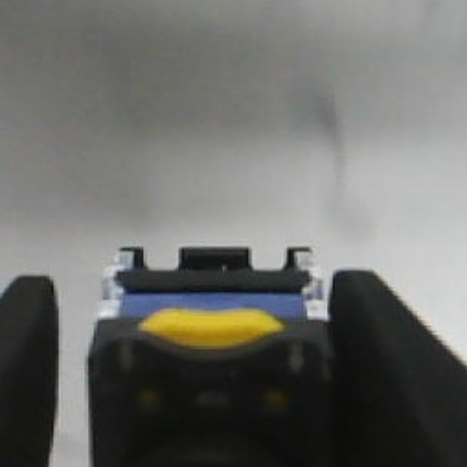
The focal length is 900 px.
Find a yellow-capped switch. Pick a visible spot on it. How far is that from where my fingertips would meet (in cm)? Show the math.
Where the fingertips would meet: at (196, 336), depth: about 12.0 cm
Yellow-capped switch: at (228, 328), depth: about 10.0 cm
Forward = object depth - fingertip depth = 10.0 - 12.0 = -2.0 cm
Right of the fingertips: about 0.4 cm
Down from the fingertips: about -0.6 cm
Straight-line distance = sqrt(forward^2 + right^2 + down^2) = sqrt((-2.0)^2 + 0.4^2 + (-0.6)^2) = 2.1 cm
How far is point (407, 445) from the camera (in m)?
0.080
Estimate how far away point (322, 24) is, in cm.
21.0
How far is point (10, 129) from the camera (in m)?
0.211
